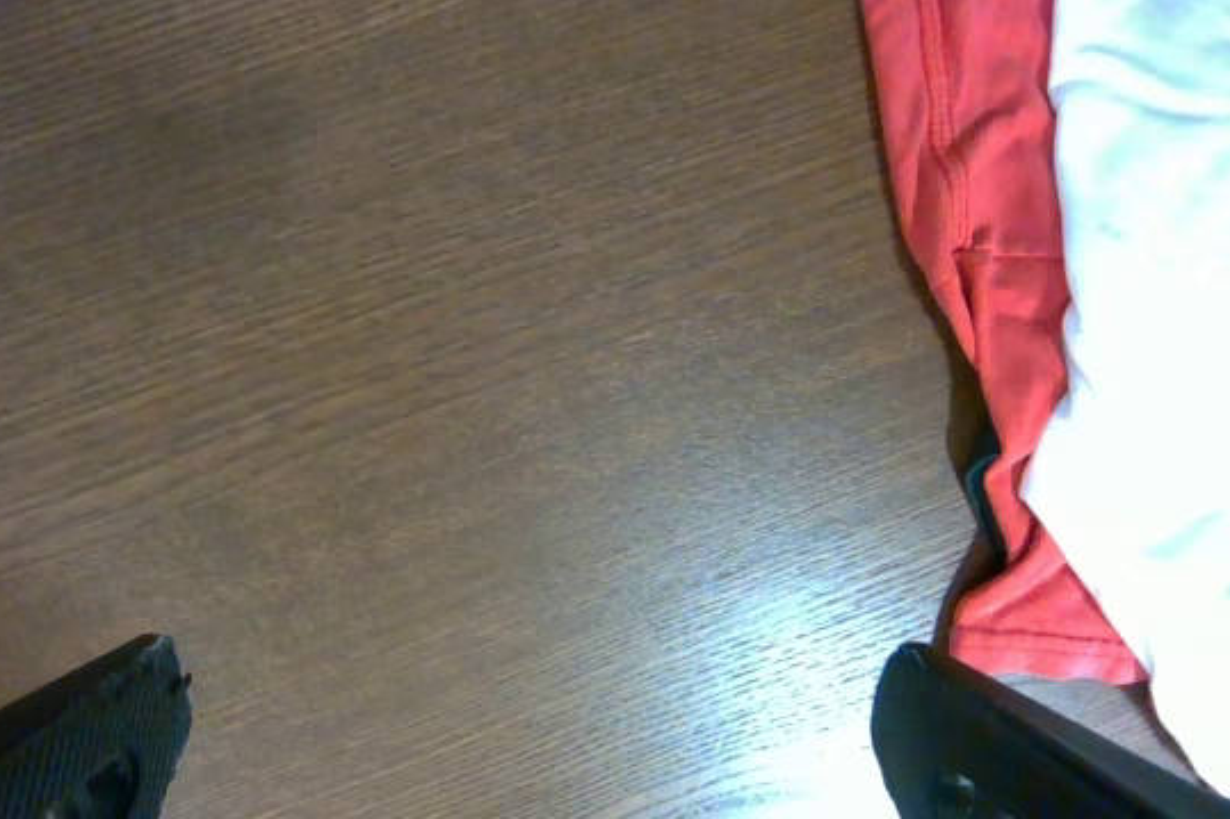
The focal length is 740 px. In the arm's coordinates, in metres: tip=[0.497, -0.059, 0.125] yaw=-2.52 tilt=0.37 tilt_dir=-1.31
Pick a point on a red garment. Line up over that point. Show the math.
Red garment: pixel (959, 46)
Spot straight below the gripper: (472, 486)
Gap right in the image: about 0.149 m
Gap up in the image: about 0.133 m
Image right, in the arm's axes = (cos(yaw), sin(yaw)) = (cos(-2.52), sin(-2.52)) = (-0.813, -0.582)
Image up, in the arm's axes = (-sin(yaw), cos(yaw)) = (0.582, -0.813)
Move = gap right * image right + gap up * image up = 0.149 * (-0.813, -0.582) + 0.133 * (0.582, -0.813) = (-0.044, -0.195) m
Goal = tip + move = (0.497, -0.059) + (-0.044, -0.195) = (0.453, -0.254) m
Distance to move = sqrt((-0.044)^2 + (-0.195)^2) = 0.200 m
Lined up before moving (within 0.02 m)? 0.200 >= 0.02, so no
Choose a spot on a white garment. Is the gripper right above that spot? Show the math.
White garment: pixel (1146, 473)
Spot straight below the gripper: (472, 486)
Gap right in the image: about 0.211 m
Gap up in the image: about 0.003 m
Image right, in the arm's axes = (cos(yaw), sin(yaw)) = (cos(-2.52), sin(-2.52)) = (-0.813, -0.582)
Image up, in the arm's axes = (-sin(yaw), cos(yaw)) = (0.582, -0.813)
Move = gap right * image right + gap up * image up = 0.211 * (-0.813, -0.582) + 0.003 * (0.582, -0.813) = (-0.170, -0.125) m
Goal = tip + move = (0.497, -0.059) + (-0.170, -0.125) = (0.327, -0.184) m
Distance to move = sqrt((-0.170)^2 + (-0.125)^2) = 0.211 m
Lined up (within 0.02 m)? 0.211 >= 0.02, so no
